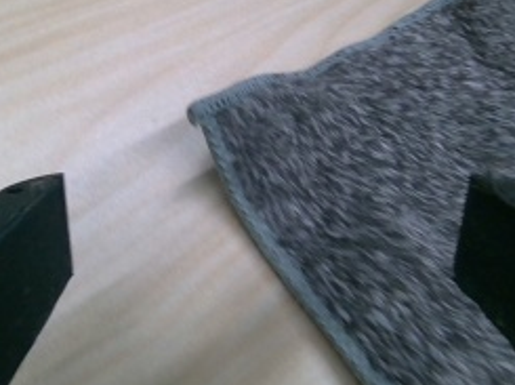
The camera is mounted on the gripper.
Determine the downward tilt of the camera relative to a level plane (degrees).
62°.

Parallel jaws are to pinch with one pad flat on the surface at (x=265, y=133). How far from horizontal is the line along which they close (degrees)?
81°.

